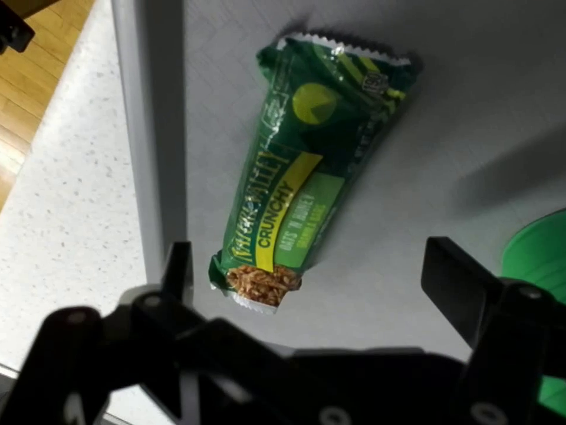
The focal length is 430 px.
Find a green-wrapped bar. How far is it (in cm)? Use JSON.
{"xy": [285, 170], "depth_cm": 16.0}
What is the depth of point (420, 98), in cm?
15.9
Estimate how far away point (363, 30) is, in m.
0.147
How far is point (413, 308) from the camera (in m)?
0.237
